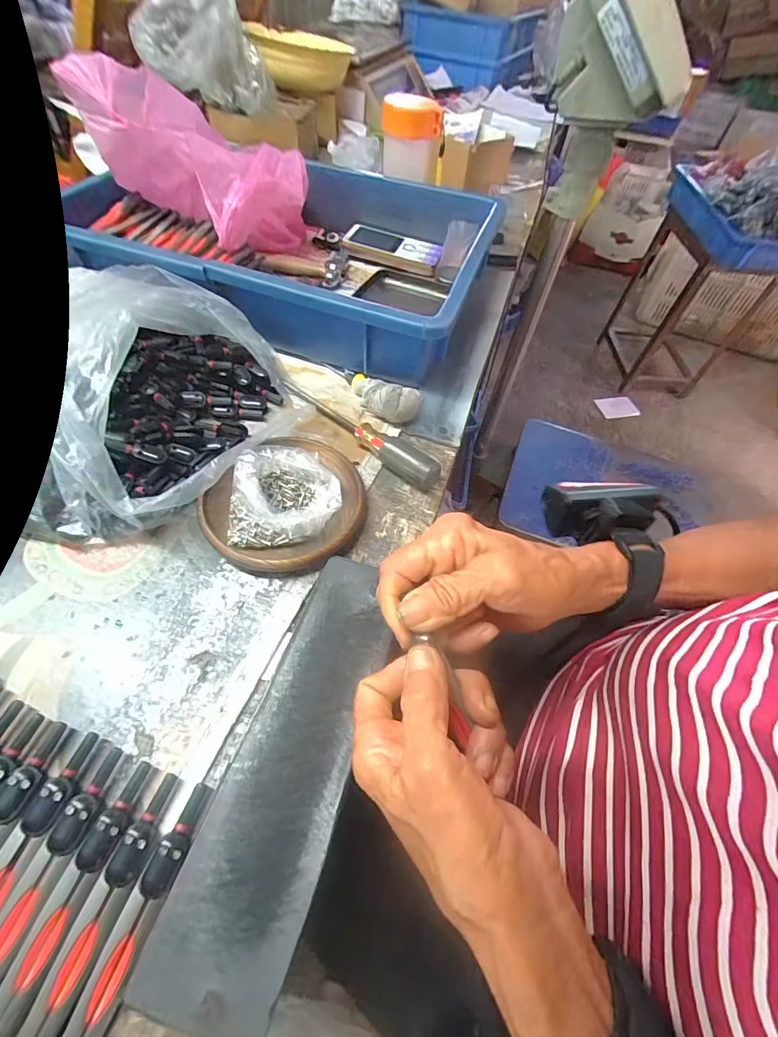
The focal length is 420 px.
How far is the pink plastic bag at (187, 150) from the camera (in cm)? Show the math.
Opposite edges: (51, 69), (303, 210)
Actual size parallel to the image plane ≈ 29.8 cm
Size in the image = √((303 − 51)² + (210 − 69)²) = 289 px
Distance from the camera = focal length × actual size ÷ size in the image = 420 × 29.8 ÷ 289 = 43.3 cm
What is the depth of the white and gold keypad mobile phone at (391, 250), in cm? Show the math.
Opposite edges: (342, 236), (438, 262)
Actual size parallel to the image plane ≈ 12.3 cm
Size in the image = √((438 − 342)² + (262 − 236)²) = 99 px
Distance from the camera = focal length × actual size ÷ size in the image = 420 × 12.3 ÷ 99 = 52.2 cm
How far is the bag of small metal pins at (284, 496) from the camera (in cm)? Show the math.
Opposite edges: (230, 495), (342, 495)
Actual size parallel to the image plane ≈ 8.0 cm
Size in the image = 342 − 230 = 112 px
Distance from the camera = focal length × actual size ÷ size in the image = 420 × 8.0 ÷ 112 = 30.0 cm
